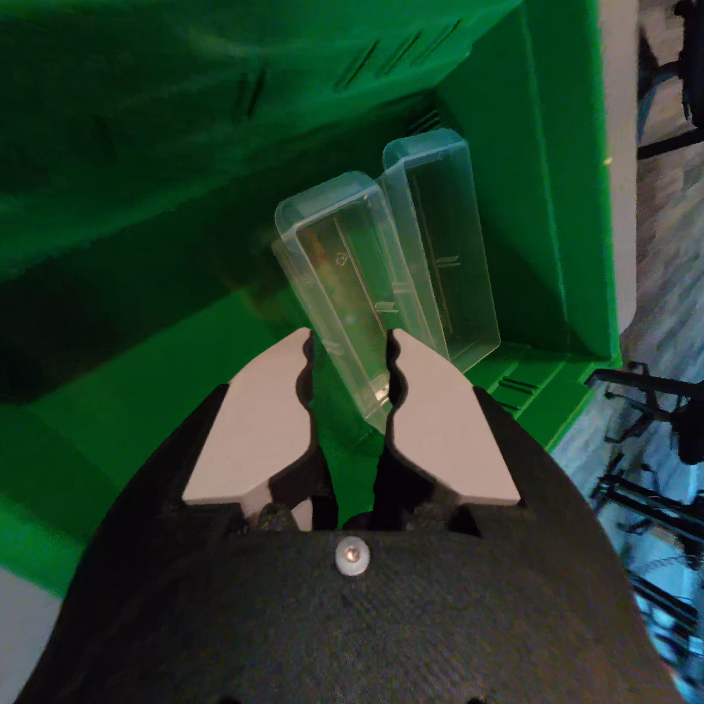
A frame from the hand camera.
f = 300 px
Looking through the camera, the green bin at (152,152) is about 97 millimetres away.
Looking through the camera, the surface at (559,331) is about 211 millimetres away.
Measured from the camera, the surface at (474,512) is 61 millimetres away.
As for the surface at (481,493) and the surface at (384,521), the farther away is the surface at (384,521).
Of the two, the surface at (272,12) and the surface at (699,679), the farther is the surface at (699,679).
The estimated depth of the surface at (429,439) from the camera is 76 millimetres.
